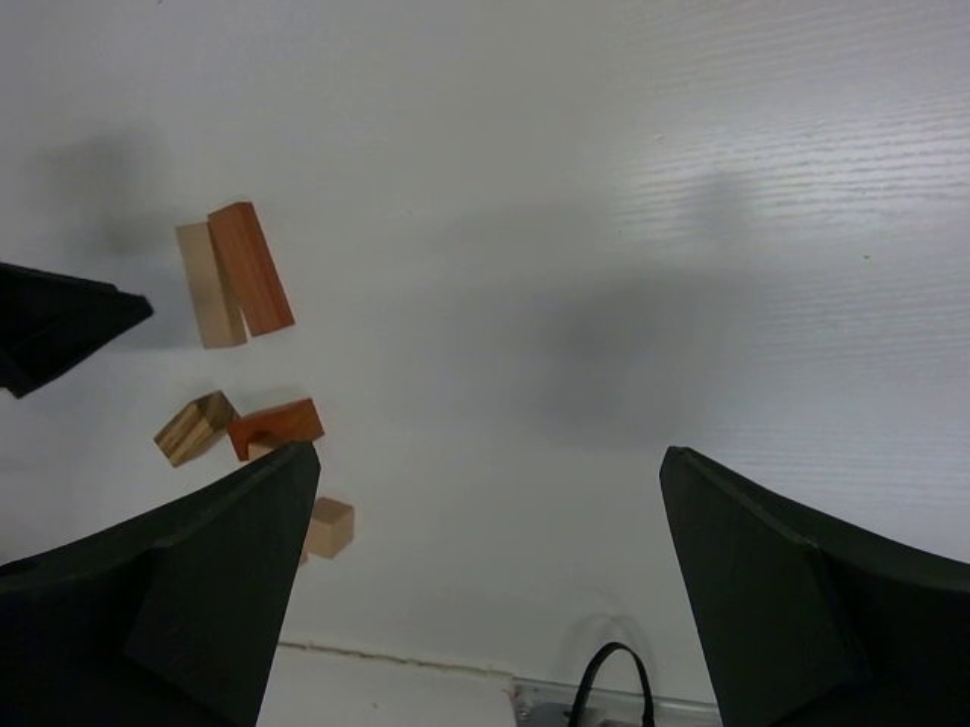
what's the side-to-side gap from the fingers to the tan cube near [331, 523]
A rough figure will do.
Left 0.11m.

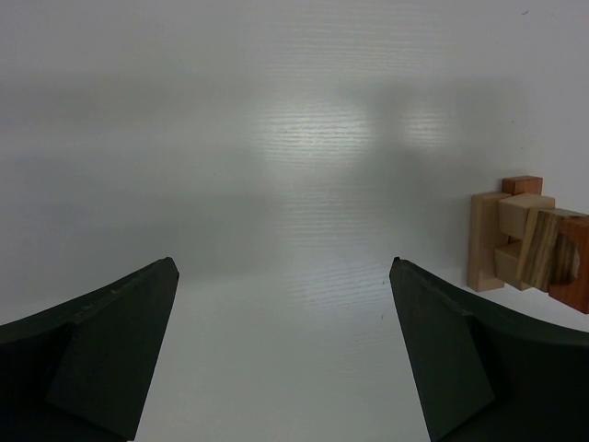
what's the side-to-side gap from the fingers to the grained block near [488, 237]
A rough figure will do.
Right 0.18m.

